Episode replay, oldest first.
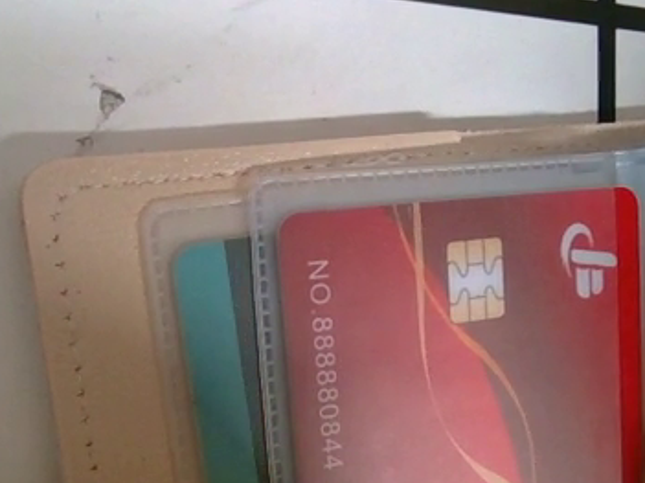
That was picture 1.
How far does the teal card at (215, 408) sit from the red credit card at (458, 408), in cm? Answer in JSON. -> {"answer_cm": 3}
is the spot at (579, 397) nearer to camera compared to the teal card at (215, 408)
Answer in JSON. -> {"answer": false}
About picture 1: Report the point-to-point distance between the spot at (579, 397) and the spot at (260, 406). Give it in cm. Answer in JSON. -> {"answer_cm": 5}
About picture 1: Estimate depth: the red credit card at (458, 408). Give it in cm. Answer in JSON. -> {"answer_cm": 10}
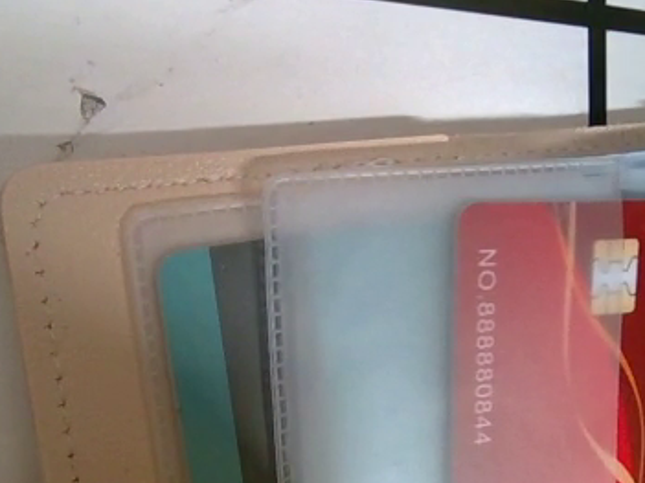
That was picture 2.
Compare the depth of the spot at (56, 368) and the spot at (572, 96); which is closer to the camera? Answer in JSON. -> {"answer": "spot at (56, 368)"}
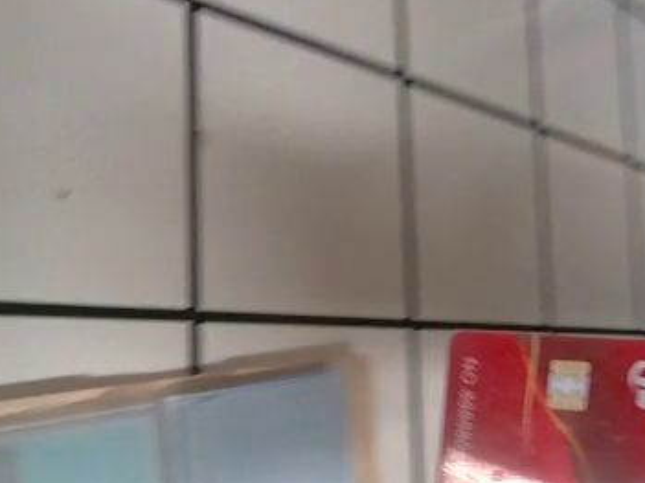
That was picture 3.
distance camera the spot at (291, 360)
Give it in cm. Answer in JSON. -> {"answer_cm": 24}
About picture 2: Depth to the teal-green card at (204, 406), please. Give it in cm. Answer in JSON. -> {"answer_cm": 8}
